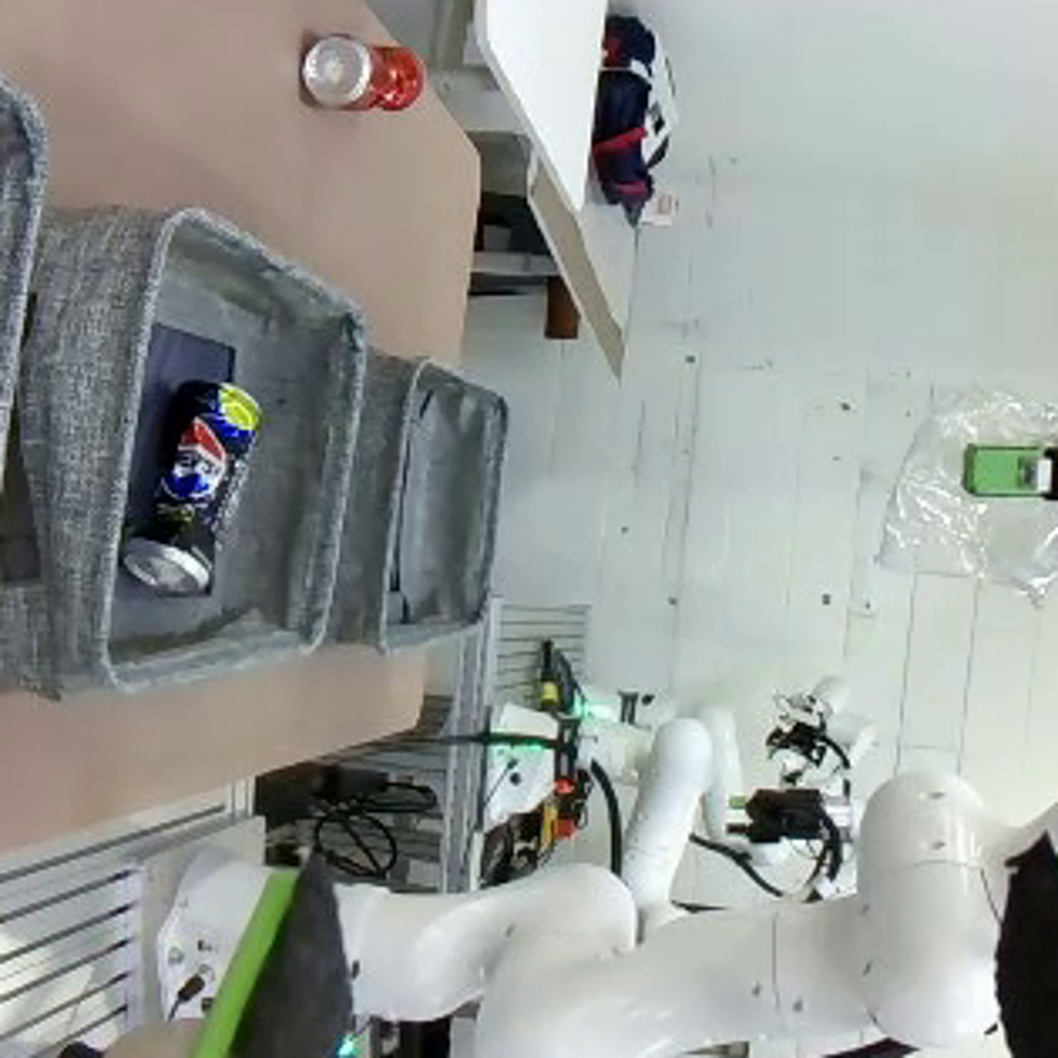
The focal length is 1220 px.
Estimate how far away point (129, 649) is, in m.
0.60
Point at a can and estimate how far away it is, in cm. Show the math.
Position in the image: (169, 552)
Edges: (159, 592), (223, 384)
Apparent span = sqrt((223 - 159)**2 + (592 - 384)**2) = 218 px
Real span ~ 12.2 cm
Depth = focal length * real span / apparent span = 1220 * 12.2 / 218 = 68.3 cm
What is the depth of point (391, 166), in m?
0.98
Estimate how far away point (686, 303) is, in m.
3.70
